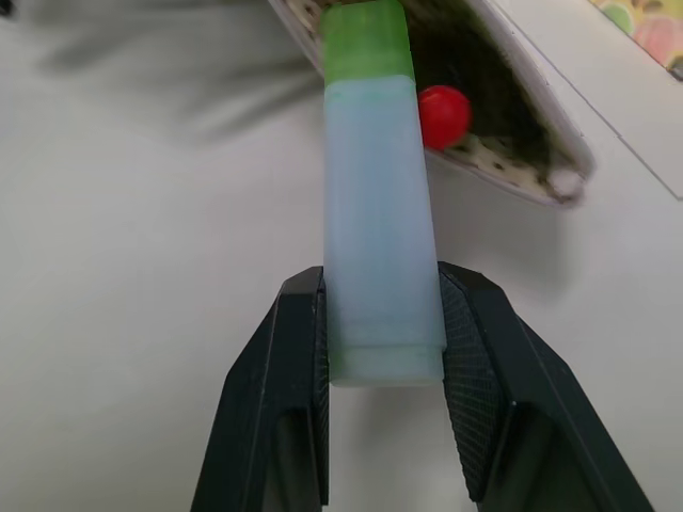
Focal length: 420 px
camera-to-highlighter at pixel 378,202 distance (cm):
9.1
depth reading for point 333,158 (cm):
9.8
sensor-to-point 424,281 distance (cm):
8.5
point 362,188 or point 316,490 farther away:
point 362,188
point 303,351 camera range (cm):
6.6
estimated depth of point 663,193 (cm):
22.1
